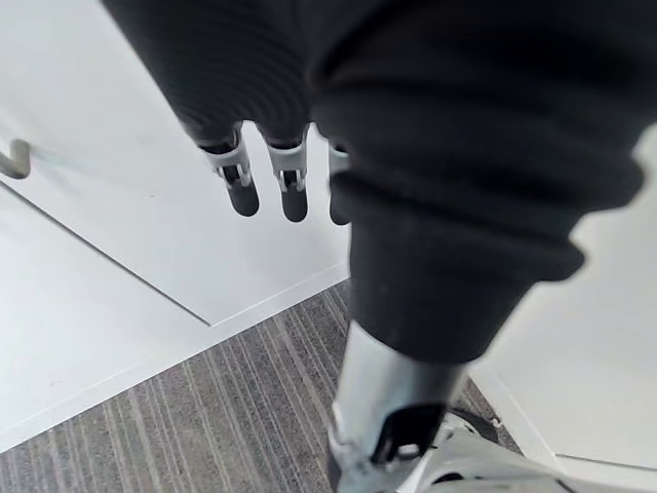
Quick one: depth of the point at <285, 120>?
~10.1 centimetres
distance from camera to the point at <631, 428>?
~25.9 centimetres
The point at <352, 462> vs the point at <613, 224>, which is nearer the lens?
the point at <352, 462>
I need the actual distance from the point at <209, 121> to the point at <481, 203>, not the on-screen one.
~9.0 centimetres
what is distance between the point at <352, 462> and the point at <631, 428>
~32.6 centimetres
